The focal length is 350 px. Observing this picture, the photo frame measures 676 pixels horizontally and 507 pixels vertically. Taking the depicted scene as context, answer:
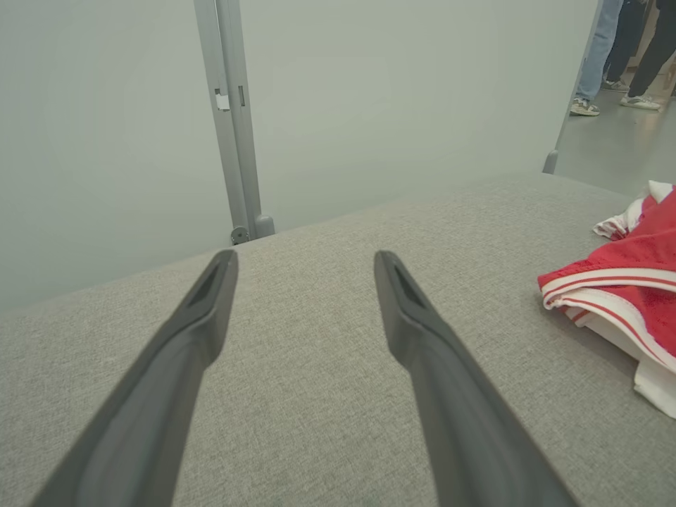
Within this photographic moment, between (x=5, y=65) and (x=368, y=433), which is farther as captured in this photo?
(x=5, y=65)

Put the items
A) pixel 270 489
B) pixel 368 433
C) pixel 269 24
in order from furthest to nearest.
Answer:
pixel 269 24 → pixel 368 433 → pixel 270 489

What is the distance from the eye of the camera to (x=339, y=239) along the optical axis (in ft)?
1.315

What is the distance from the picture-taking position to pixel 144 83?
1.593ft

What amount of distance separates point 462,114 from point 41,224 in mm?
919

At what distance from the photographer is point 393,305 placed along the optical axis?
0.299 feet

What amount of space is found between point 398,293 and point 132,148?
0.582m

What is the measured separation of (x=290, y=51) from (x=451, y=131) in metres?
0.468

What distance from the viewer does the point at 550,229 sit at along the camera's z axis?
1.393ft

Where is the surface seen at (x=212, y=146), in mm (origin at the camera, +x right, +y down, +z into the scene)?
(-224, -192, 587)

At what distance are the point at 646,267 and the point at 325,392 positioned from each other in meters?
0.248

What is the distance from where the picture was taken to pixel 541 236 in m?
0.408

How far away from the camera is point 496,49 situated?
2.689 feet

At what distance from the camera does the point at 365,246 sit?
0.383 metres

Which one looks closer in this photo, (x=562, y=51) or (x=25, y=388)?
(x=25, y=388)

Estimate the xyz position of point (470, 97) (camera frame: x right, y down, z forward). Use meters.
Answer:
(0.320, -0.379, 0.854)

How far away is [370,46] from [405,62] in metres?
0.094

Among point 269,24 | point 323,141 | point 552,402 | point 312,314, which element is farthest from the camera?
point 323,141

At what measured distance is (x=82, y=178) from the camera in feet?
1.634

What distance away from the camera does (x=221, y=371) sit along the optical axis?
23.6cm

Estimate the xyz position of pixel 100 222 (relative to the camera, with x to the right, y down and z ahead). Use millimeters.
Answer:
(-408, -54, 542)

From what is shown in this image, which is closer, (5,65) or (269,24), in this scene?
(5,65)

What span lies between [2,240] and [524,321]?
708 mm
